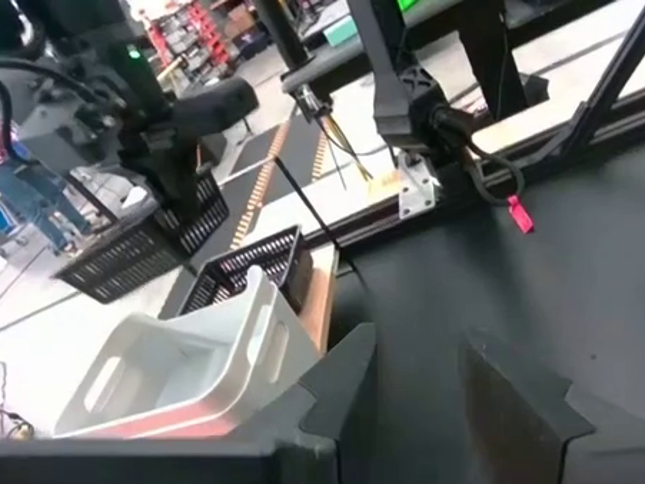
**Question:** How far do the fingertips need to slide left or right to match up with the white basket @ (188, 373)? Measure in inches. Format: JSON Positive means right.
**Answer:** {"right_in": -8.2}

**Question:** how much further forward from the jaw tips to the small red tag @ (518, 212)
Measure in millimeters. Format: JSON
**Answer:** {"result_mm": 405}

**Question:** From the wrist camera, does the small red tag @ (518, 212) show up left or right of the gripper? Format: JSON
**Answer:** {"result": "right"}

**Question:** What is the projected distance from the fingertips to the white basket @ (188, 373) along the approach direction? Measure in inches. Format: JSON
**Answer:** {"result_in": 12.4}

